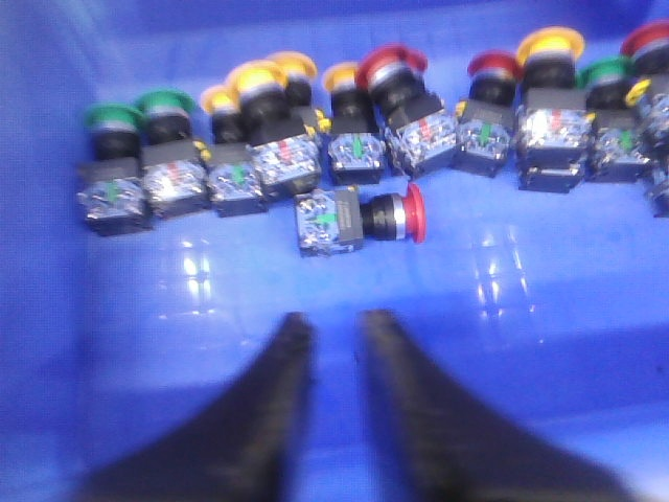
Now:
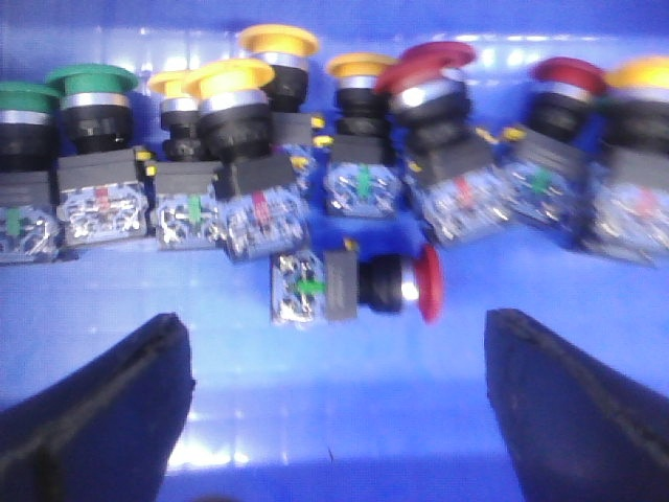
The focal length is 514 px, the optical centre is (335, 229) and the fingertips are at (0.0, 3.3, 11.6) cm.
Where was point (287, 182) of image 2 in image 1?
[301, 133]
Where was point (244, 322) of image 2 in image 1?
[279, 263]
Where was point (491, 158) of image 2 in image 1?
[443, 109]
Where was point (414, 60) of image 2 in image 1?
[379, 54]
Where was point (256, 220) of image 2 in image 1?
[282, 158]
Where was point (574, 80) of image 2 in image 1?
[497, 63]
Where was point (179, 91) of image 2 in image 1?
[222, 97]
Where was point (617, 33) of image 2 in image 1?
[527, 33]
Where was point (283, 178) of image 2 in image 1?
[298, 131]
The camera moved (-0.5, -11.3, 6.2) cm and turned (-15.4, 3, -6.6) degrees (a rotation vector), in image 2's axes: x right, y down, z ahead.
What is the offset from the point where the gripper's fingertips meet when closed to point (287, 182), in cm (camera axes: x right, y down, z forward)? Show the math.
Same point in image 1: (301, 133)
Lens distortion: small
Corrected for the turn = (301, 133) rotated by (15.4, -3, 6.6) degrees = (290, -27)
Shift in y = -27 - 182 = -209 px
Pixels from centre = -27 - 229 = -256 px
Depth = (focal length * move down - pixels from centre * move ahead) / shift = (514 * (-11.3) - (-256) * 6.2) / (-209) = (-5808.2 - (-1587.2)) / (-209) = -4221 / (-209) = 20.2 cm
Right of the camera = (x - centre x) * depth / focal length = (287 - 335) * 20.2 / 514 = -1.9 cm
Down from the camera = (y - centre y) * depth / focal length = (182 - 229) * 20.2 / 514 = -1.8 cm
Offset = (right, down, depth) - fingertips = (-1.9, -1.8, 20.2) - (0.0, 3.3, 11.6) = (-1.9, -5.1, 8.6) cm
Between the fingers? no
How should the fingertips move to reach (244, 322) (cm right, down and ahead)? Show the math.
Same point in image 1: (279, 263)
Lens distortion: small
Corrected for the turn = (279, 263) rotated by (15.4, -3, 6.6) degrees = (255, 115)
Shift in y = 115 - 322 = -207 px
Pixels from centre = 115 - 229 = -114 px
Depth = (focal length * move down - pixels from centre * move ahead) / shift = (514 * (-11.3) - (-114) * 6.2) / (-207) = (-5808.2 - (-706.8)) / (-207) = -5101.4 / (-207) = 24.6 cm
Right of the camera = (x - centre x) * depth / focal length = (244 - 335) * 24.6 / 514 = -4.4 cm
Down from the camera = (y - centre y) * depth / focal length = (322 - 229) * 24.6 / 514 = 4.5 cm
Offset = (right, down, depth) - fingertips = (-4.4, 4.5, 24.6) - (0.0, 3.3, 11.6) = (-4.4, 1.2, 13.0) cm
Between the fingers? no
